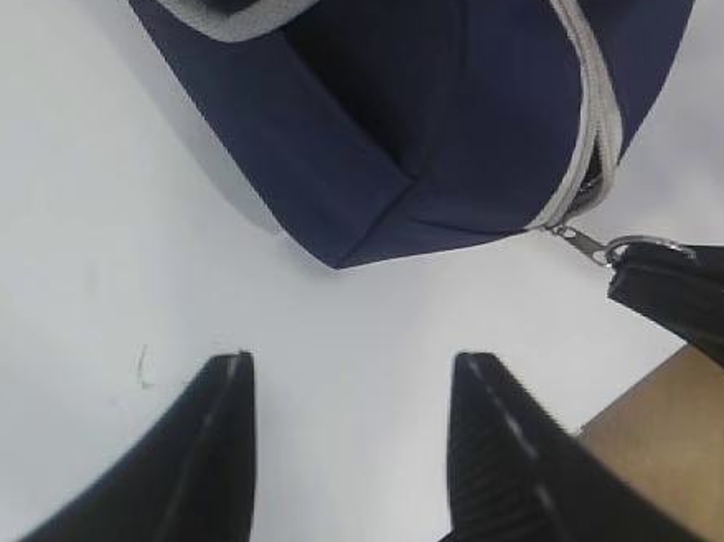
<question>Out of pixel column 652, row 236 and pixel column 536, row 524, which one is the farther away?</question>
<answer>Pixel column 652, row 236, it's more distant.</answer>
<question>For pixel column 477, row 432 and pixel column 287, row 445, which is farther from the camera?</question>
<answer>Pixel column 287, row 445 is more distant.</answer>
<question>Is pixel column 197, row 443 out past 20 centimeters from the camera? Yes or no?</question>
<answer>No</answer>
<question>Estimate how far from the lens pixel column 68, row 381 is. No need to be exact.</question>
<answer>It's 34 centimeters away.</answer>
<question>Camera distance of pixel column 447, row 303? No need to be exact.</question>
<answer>About 39 centimeters from the camera.</answer>
